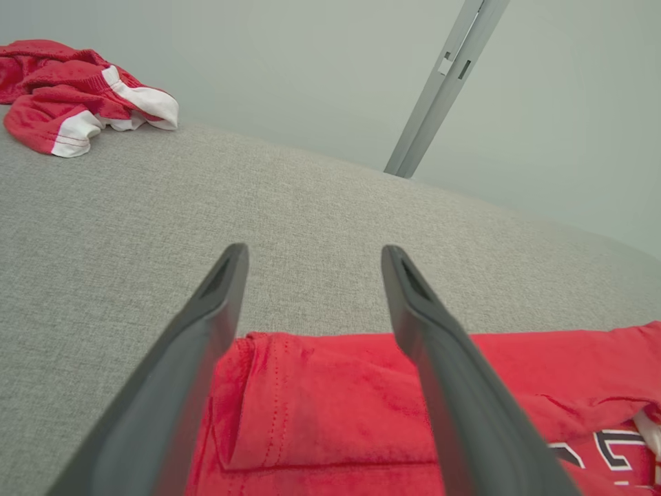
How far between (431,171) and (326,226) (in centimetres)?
57.1

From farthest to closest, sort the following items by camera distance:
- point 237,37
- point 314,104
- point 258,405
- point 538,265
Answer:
point 314,104 > point 237,37 > point 538,265 > point 258,405

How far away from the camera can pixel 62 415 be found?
0.132m

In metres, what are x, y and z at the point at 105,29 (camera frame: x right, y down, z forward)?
(-0.394, -0.385, 0.533)

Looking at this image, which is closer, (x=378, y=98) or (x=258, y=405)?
(x=258, y=405)

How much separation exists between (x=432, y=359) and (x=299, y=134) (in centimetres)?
67.6

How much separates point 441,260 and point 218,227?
19.3cm

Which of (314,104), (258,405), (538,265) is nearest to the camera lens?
(258,405)

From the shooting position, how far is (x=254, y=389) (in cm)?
13.7

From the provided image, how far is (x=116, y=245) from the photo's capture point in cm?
20.0

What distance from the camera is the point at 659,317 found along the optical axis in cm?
38.3

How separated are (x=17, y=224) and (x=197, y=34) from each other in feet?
1.706

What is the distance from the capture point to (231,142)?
365 mm

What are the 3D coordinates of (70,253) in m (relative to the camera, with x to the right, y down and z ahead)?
(-0.154, 0.003, 0.184)

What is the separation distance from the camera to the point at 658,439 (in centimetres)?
22.0

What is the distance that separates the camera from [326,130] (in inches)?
27.24

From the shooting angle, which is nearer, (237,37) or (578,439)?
(578,439)

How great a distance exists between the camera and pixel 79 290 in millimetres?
171

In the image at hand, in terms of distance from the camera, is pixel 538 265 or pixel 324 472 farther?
pixel 538 265

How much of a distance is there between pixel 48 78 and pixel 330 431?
0.369 meters

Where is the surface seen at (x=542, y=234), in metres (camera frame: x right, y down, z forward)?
(0.272, -0.018, 0.452)

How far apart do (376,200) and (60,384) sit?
0.298 m

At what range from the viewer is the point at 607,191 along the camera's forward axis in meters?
0.852
